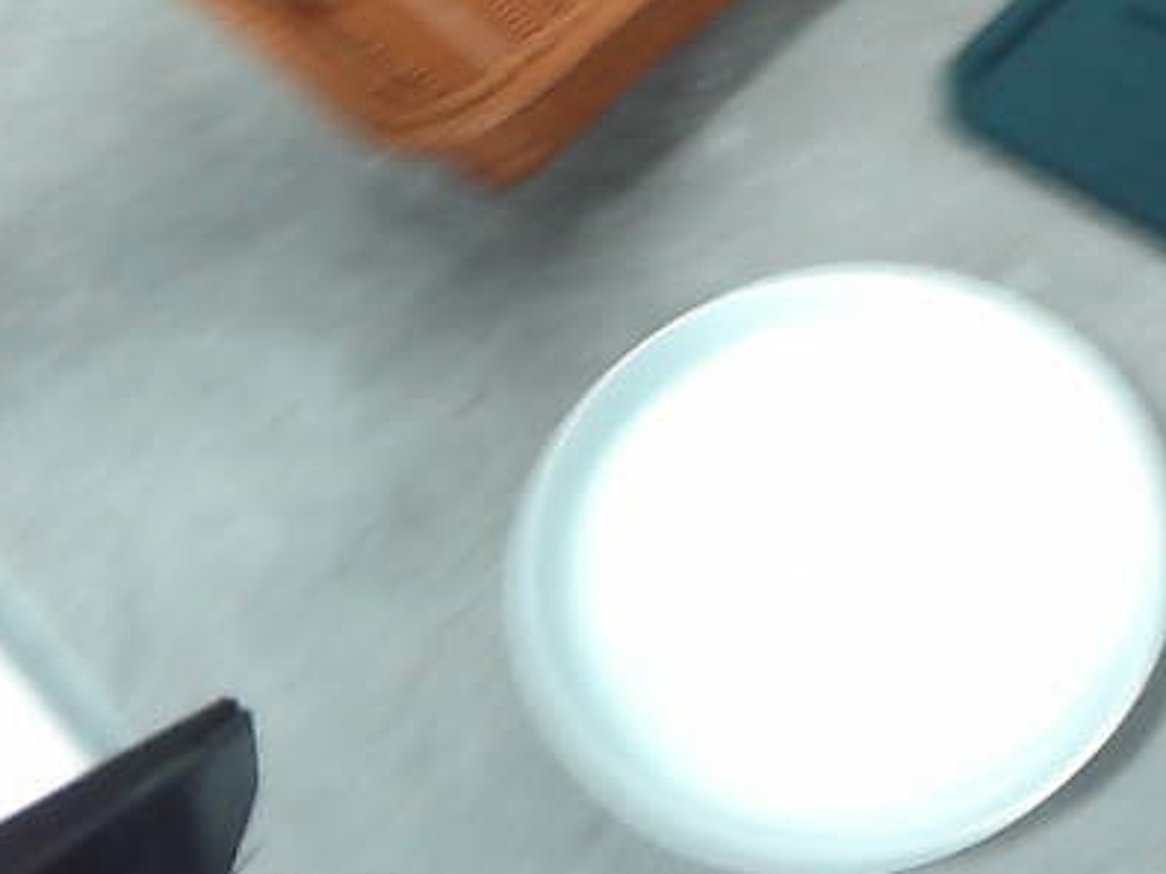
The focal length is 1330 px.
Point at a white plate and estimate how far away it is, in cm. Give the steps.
Pixel: (848, 538)
Endpoints: (610, 804), (1075, 338)
Size in the image = sqrt((1075 - 610)^2 + (804 - 338)^2) = 658 px
Actual size ≈ 19.0 cm
Distance from the camera = focal length * actual size / size in the image = 1330 * 19.0 / 658 = 38.4 cm
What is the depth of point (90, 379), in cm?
49.3
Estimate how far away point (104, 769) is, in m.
0.107
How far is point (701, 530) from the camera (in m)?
0.402
